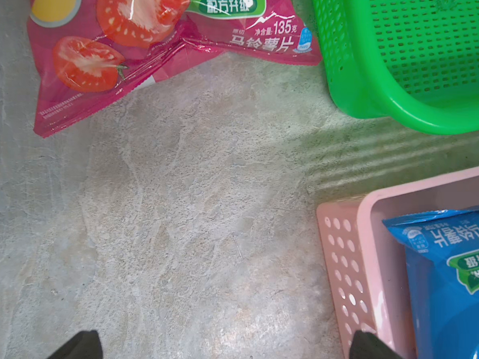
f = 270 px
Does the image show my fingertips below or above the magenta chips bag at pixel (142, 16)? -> below
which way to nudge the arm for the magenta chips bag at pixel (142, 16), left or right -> left
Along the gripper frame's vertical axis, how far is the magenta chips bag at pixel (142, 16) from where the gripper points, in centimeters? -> up by 9.9
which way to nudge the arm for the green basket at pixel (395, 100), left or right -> right
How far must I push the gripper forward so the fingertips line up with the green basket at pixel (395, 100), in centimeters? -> 10.4
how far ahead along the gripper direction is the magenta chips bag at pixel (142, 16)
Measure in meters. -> 0.117
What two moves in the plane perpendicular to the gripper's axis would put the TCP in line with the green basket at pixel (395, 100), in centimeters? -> right by 10.0 / up by 5.7
